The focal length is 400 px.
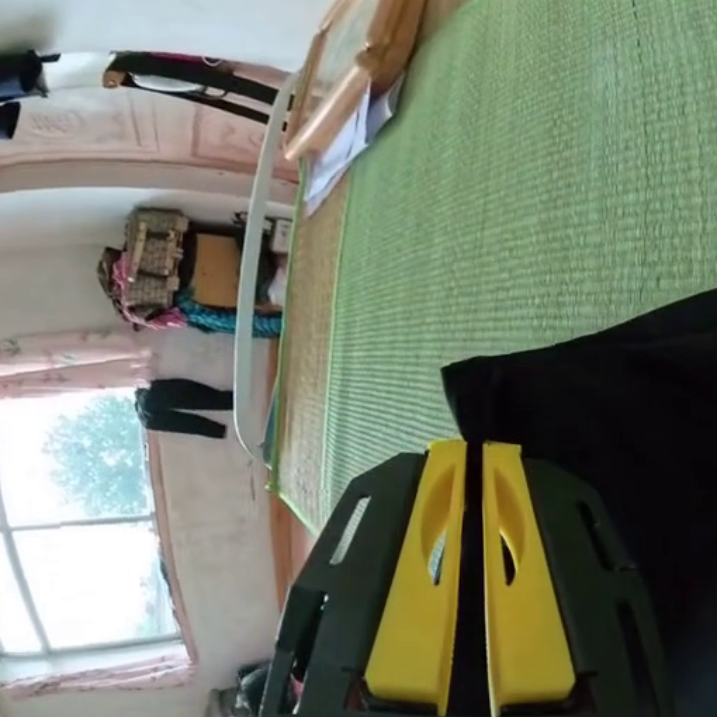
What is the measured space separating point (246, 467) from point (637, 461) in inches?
162.92

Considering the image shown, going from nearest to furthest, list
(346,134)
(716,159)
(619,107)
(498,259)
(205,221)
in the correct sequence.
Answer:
(716,159) < (619,107) < (498,259) < (346,134) < (205,221)

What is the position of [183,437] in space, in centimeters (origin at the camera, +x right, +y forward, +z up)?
(-174.1, 379.5, -68.6)

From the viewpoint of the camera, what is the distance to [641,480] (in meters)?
0.220

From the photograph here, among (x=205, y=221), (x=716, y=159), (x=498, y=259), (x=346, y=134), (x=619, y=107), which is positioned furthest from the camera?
(x=205, y=221)

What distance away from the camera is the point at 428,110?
613 millimetres

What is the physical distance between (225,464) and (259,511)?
25.21 inches

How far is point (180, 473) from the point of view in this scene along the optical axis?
3810 millimetres

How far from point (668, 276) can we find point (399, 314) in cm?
39.9

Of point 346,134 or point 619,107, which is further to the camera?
point 346,134

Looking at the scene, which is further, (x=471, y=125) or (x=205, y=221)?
(x=205, y=221)

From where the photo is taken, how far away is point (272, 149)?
4.156ft

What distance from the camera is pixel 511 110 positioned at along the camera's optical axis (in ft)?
1.415

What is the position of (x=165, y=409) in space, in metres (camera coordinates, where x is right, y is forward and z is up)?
(-1.789, 3.553, -0.383)

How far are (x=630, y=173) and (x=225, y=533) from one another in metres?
4.530

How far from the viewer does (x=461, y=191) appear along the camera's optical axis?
500 millimetres

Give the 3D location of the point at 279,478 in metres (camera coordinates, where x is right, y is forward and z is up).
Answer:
(-0.235, 1.106, -0.326)

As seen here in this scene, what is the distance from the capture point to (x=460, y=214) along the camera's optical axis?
0.497 meters

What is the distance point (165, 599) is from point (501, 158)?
5.073m

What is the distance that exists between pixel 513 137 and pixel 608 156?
0.468ft

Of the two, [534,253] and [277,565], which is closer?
[534,253]

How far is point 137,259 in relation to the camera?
2.695 metres

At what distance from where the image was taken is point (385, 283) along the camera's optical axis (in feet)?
2.172
